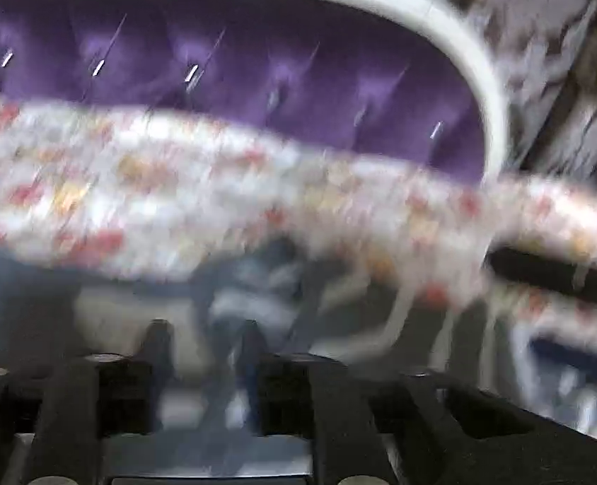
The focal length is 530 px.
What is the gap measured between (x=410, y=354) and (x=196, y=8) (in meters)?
0.371

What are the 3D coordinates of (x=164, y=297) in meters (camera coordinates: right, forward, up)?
(-0.079, 0.306, -0.033)

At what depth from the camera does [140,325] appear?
0.276m

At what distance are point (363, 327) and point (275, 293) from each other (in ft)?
0.201

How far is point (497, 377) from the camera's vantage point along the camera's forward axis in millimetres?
330

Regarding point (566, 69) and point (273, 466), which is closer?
point (273, 466)

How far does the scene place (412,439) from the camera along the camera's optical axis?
81 millimetres

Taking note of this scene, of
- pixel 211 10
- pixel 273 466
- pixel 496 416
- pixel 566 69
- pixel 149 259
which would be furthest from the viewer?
pixel 566 69

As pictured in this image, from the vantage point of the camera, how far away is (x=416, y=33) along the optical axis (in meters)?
0.539

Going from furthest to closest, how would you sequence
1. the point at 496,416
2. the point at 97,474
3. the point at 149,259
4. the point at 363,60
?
the point at 363,60
the point at 149,259
the point at 496,416
the point at 97,474

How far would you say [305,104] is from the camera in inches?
20.97

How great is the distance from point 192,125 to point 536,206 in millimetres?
413

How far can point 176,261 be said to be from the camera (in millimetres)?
346

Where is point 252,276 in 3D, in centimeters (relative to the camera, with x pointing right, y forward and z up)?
(-3.0, 33.9, -2.2)

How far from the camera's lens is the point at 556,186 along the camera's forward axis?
2.074 ft

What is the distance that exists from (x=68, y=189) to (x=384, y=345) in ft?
0.826

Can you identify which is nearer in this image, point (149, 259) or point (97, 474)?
point (97, 474)

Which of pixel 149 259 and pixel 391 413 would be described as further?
pixel 149 259

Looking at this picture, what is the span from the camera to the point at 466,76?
0.581 meters

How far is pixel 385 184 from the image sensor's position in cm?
53.5

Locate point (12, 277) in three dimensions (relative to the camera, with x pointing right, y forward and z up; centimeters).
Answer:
(-16.0, 26.6, -2.2)

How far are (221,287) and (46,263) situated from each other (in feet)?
0.353

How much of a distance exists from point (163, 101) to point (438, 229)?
0.294 m
